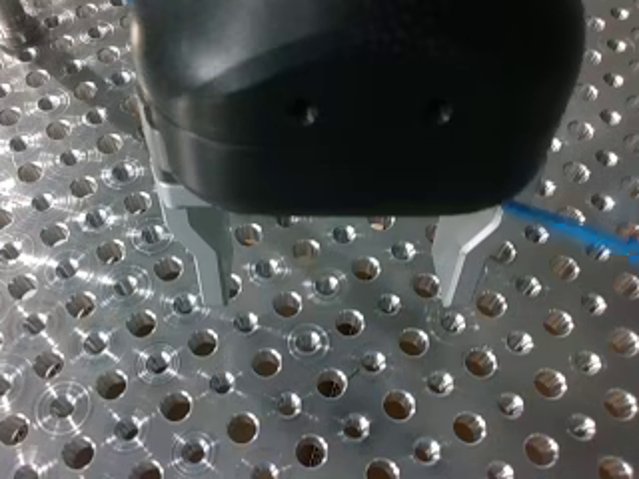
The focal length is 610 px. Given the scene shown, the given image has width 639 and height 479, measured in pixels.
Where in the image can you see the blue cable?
[600,240]

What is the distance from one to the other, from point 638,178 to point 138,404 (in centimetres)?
18.4

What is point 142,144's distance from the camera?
0.218 m

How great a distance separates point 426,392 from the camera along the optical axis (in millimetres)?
177

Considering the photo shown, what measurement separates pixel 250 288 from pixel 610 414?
0.366ft

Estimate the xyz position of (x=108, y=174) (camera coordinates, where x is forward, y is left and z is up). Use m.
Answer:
(0.211, 0.074, 0.023)

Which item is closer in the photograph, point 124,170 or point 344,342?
point 344,342

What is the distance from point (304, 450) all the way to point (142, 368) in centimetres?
5.3

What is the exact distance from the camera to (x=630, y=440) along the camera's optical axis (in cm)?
17.4

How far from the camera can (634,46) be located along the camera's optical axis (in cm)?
25.4

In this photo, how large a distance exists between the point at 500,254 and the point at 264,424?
9.4 cm

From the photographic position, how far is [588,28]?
0.258 metres

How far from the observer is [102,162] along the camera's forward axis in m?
0.213

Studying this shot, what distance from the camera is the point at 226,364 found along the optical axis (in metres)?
0.178

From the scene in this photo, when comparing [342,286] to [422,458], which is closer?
[422,458]

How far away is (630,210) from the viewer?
213 millimetres

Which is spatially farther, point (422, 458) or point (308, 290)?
point (308, 290)

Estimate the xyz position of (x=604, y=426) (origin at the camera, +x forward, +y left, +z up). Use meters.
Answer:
(0.175, -0.081, -0.053)
